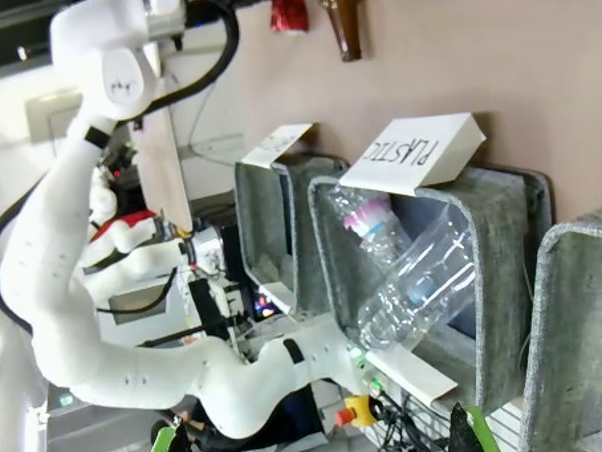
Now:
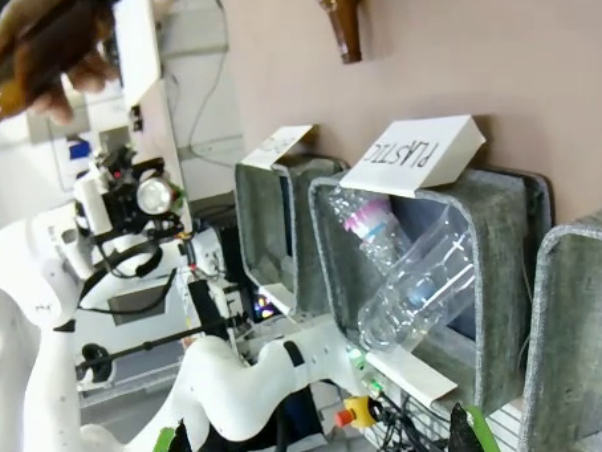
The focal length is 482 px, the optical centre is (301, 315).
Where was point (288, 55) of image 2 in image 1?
[287, 53]
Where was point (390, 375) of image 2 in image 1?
[390, 374]
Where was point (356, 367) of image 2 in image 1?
[356, 366]
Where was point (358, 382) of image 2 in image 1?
[359, 381]
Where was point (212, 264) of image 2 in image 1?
[213, 263]
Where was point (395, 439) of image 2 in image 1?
[396, 438]
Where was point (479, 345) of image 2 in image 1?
[479, 344]
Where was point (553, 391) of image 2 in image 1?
[554, 390]
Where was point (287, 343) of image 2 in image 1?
[286, 342]
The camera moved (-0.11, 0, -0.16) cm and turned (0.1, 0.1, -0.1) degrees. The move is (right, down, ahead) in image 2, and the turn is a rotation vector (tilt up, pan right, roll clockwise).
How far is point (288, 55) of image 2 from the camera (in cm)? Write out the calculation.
In image 1: (287, 53)
Lens distortion: too large to triangulate
Estimated depth ≈ 71.4 cm
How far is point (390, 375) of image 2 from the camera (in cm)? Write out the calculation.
In image 1: (390, 374)
Lens distortion: small
Without the rotation = (390, 374) rotated by (-0.1, -0.1, 0.1) degrees = (389, 375)
Shift in x = 389 - 390 = -1 px, too small to triangulate
Estimated depth ≈ 54.6 cm
